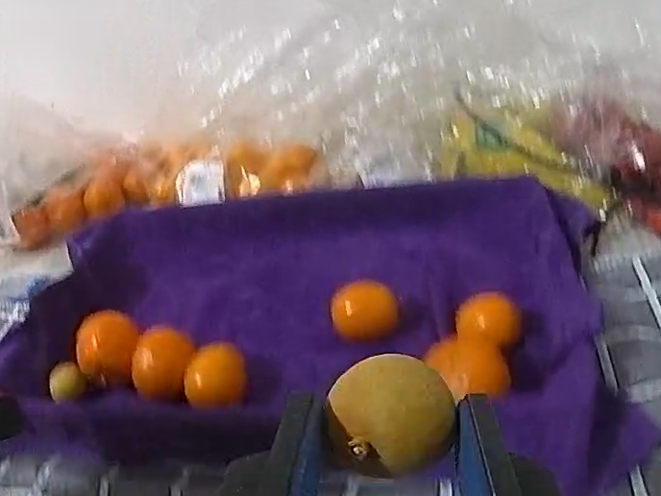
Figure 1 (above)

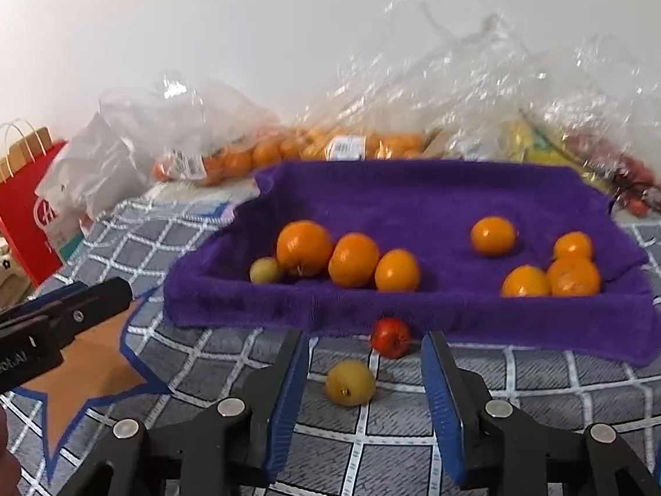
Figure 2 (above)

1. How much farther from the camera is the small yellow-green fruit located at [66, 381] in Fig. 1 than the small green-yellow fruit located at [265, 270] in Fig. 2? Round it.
4 cm
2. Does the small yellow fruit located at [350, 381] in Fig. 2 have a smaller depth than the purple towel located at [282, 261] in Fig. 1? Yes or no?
yes
